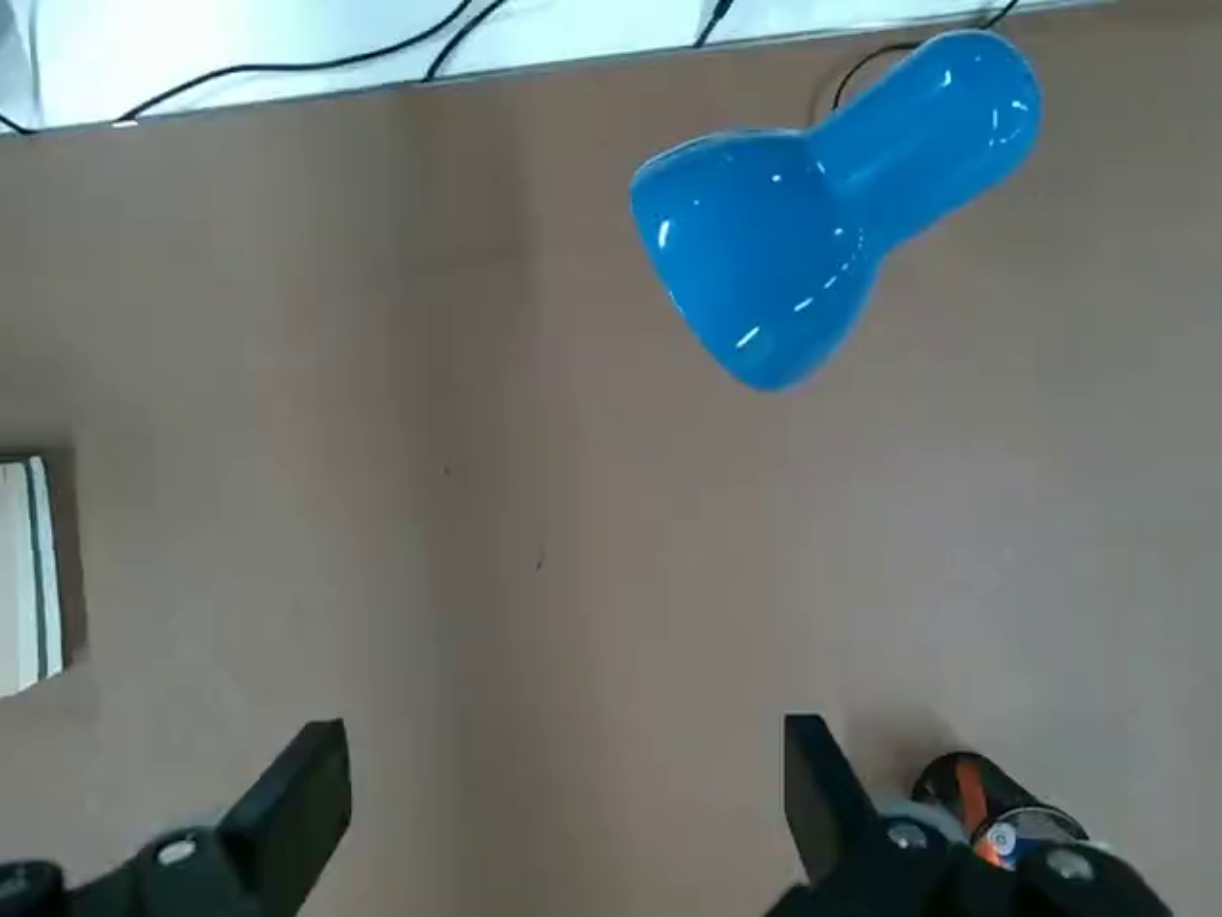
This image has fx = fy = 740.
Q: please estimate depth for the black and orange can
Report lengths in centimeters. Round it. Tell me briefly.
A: 50 centimeters.
